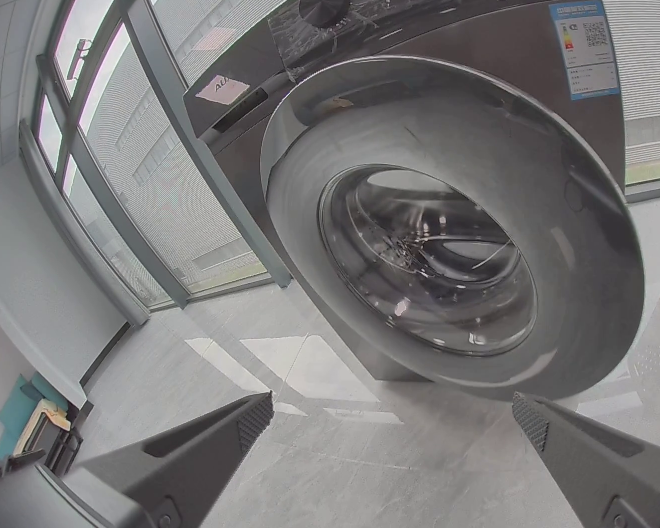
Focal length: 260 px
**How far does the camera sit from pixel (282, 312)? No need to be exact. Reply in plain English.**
Pixel (282, 312) appears at a camera distance of 138 centimeters.

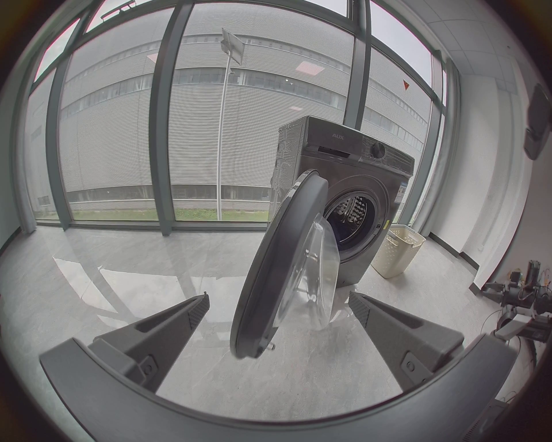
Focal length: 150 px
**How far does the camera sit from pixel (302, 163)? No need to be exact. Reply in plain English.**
Pixel (302, 163) appears at a camera distance of 44 centimeters.

